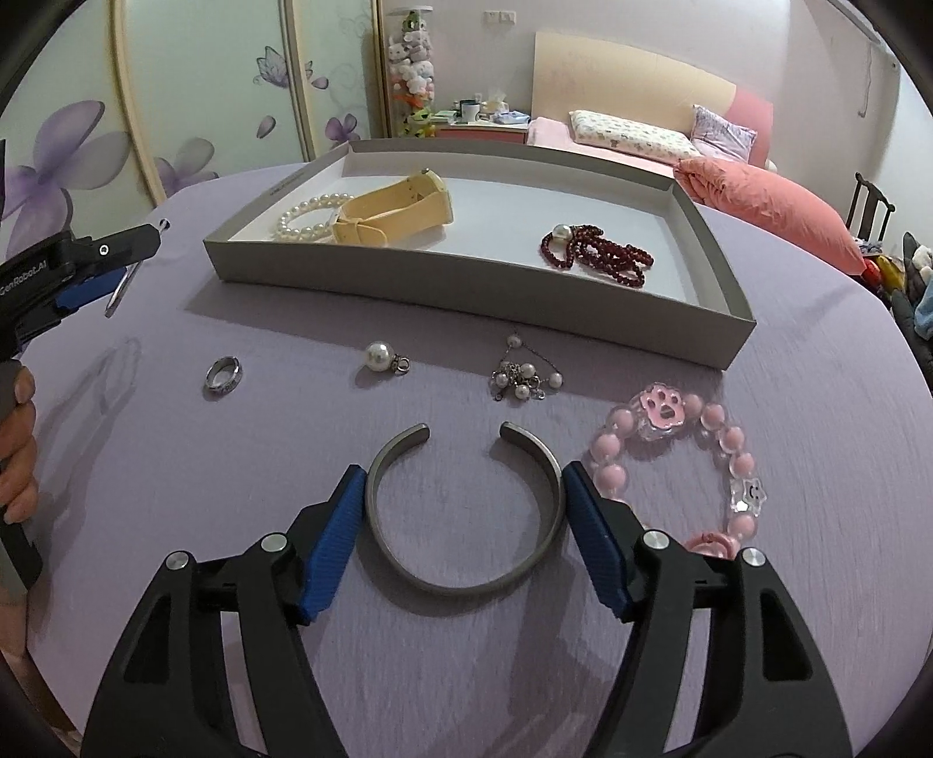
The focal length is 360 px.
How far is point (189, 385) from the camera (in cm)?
15.1
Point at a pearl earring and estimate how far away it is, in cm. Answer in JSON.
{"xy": [380, 356], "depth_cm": 15.0}
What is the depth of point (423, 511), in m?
0.12
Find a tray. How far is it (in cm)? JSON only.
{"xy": [481, 264], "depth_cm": 14.8}
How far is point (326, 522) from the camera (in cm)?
7.9
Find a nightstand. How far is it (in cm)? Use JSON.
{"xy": [477, 130], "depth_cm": 150.7}
